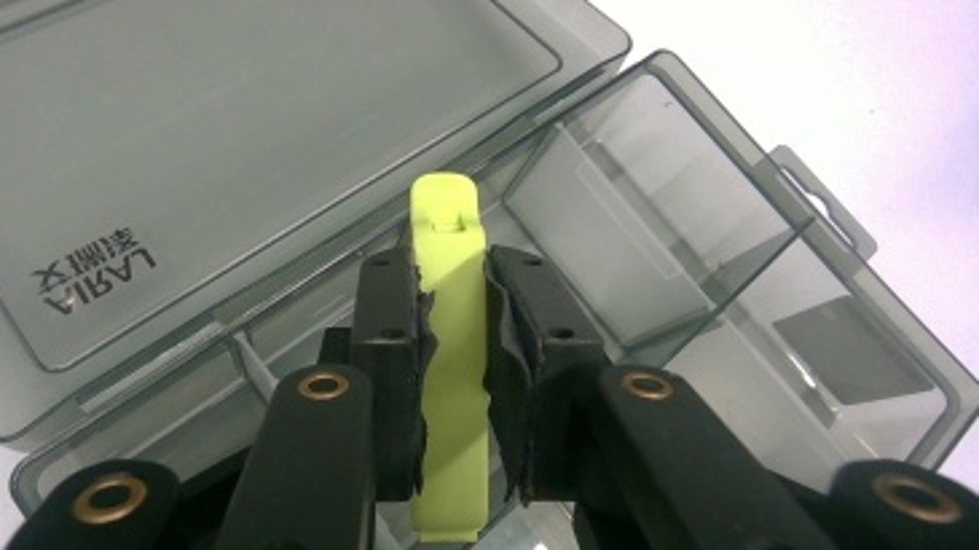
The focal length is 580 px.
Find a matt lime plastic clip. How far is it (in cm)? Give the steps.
Location: (451, 505)
Edges: (448, 175), (451, 540)
Size in pixels = √((451 - 448)² + (540 - 175)²) = 365 px
Real size ≈ 6.2 cm
Distance = focal length × real size / size in pixels = 580 × 6.2 / 365 = 9.9 cm
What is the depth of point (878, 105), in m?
0.24
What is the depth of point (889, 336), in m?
0.16
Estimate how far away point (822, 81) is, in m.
0.24
